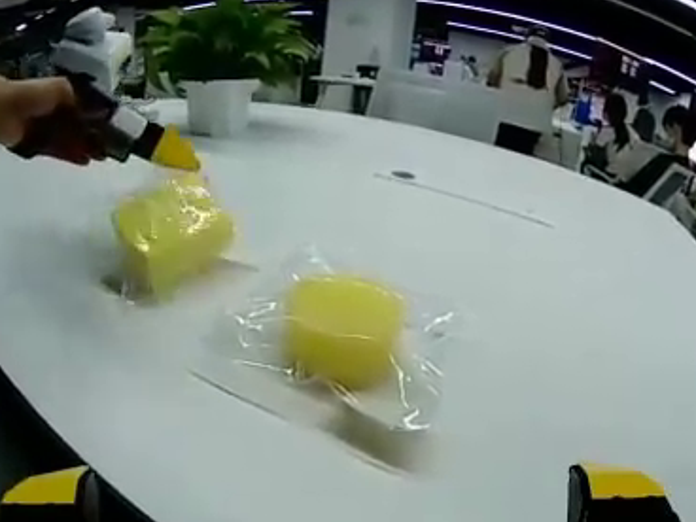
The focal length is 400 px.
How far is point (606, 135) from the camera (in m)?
2.110
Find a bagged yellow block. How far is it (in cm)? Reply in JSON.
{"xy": [173, 229], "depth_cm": 30.8}
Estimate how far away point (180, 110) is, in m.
1.095
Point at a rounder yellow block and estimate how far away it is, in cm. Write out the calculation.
Pixel: (341, 318)
Opposite edges: (286, 315), (396, 344)
Size in pixels = sqrt((396 - 286)^2 + (344 - 315)^2) = 114 px
Actual size ≈ 6.7 cm
Distance = focal length * actual size / size in pixels = 400 * 6.7 / 114 = 23.5 cm
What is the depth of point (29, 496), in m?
0.071
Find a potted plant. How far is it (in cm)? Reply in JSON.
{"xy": [227, 48], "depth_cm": 65.8}
